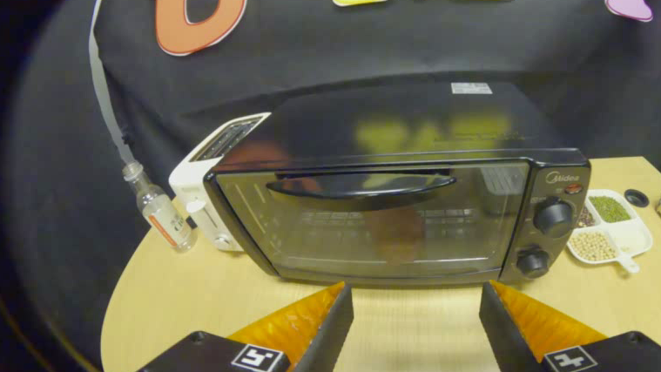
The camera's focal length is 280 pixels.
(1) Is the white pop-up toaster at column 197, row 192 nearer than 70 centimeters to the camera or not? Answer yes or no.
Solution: Yes
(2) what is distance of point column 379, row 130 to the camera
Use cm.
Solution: 24.3 centimeters
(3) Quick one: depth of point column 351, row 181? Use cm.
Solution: 20.0 centimeters
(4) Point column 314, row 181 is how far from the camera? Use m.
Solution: 0.211 meters
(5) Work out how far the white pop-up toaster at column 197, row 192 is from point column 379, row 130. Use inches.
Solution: 10.0 inches
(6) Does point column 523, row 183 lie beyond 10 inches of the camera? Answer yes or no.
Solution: No
